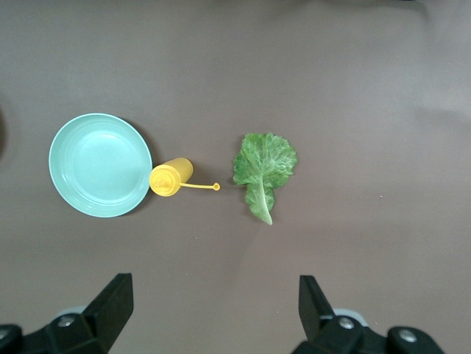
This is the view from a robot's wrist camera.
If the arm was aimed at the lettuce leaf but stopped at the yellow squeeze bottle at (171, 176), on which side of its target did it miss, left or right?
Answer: Left
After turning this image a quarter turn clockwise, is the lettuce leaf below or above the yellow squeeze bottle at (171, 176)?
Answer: Below
